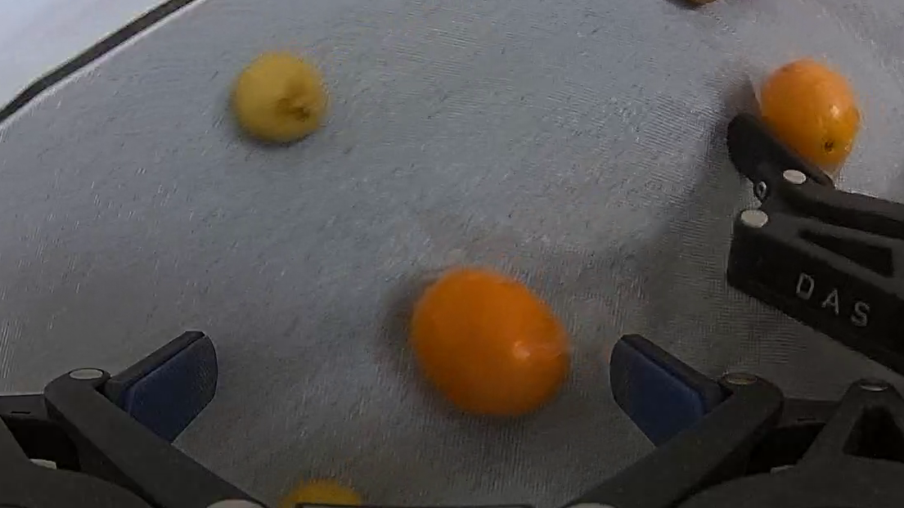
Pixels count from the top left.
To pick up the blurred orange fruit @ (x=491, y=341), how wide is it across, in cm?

4.1 cm

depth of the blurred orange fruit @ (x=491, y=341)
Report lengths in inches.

5.3 in

